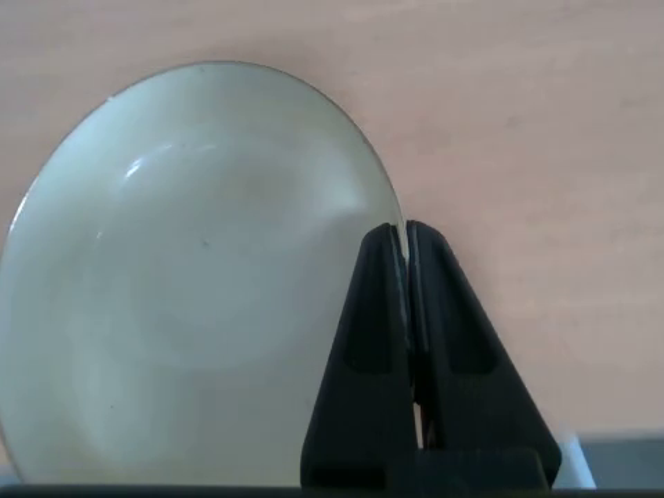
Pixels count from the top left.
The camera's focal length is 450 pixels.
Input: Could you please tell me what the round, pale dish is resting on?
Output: A light wood-toned surface
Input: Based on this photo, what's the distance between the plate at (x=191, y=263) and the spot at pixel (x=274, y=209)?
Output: Estimated: 1.5 inches.
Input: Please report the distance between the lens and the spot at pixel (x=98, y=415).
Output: Roughly 6.8 inches.
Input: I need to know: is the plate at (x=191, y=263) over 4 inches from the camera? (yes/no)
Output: Yes.
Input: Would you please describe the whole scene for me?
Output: A black two-fingered gripper reaches in from the bottom of the view, with its fingers closed around the rim of a shiny, pale dish. The dish is on a light, wood-toned surface that is otherwise mostly bare. A small part of something grey is visible in the bottom right corner.
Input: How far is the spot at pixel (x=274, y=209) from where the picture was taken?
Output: Approximately 6.9 inches.
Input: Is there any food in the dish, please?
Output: No, the dish looks empty.
